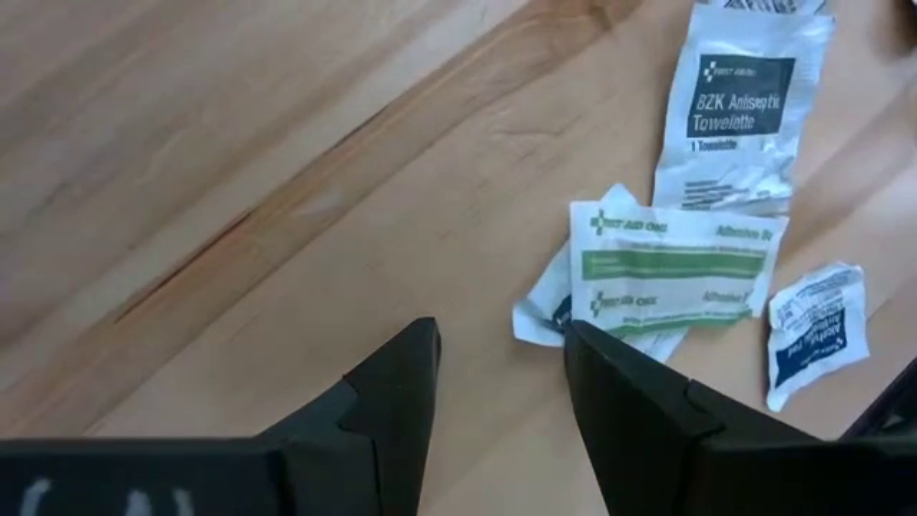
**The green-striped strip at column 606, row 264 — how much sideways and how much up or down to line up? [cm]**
The alignment correction needed for the green-striped strip at column 606, row 264 in the gripper frame is 2.6 cm right and 1.6 cm up.

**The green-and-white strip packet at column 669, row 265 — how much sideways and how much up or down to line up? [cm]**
The alignment correction needed for the green-and-white strip packet at column 669, row 265 in the gripper frame is 4.5 cm right and 1.2 cm up.

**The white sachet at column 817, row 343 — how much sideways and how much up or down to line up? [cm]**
The alignment correction needed for the white sachet at column 817, row 343 in the gripper frame is 12.1 cm right and 3.1 cm down.

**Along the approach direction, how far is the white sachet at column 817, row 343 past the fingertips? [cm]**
Along the tool axis, the white sachet at column 817, row 343 sits beyond the tool tip by 5.3 cm.

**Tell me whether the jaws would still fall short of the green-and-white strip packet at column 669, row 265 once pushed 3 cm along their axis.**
no

